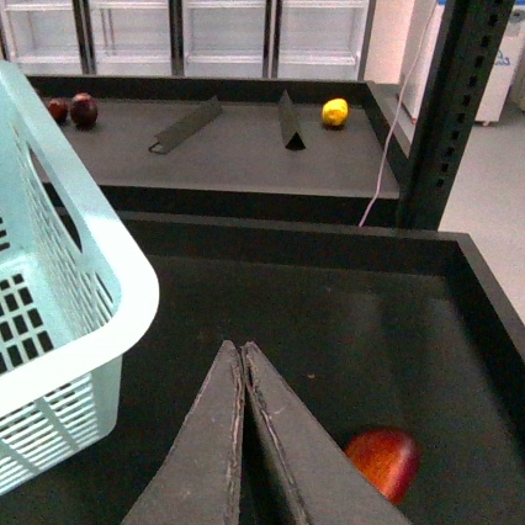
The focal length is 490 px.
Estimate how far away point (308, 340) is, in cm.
66.3
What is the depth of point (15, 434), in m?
0.259
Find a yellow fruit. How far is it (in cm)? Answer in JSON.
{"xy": [334, 112], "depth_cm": 124.7}
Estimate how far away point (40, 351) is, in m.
0.425
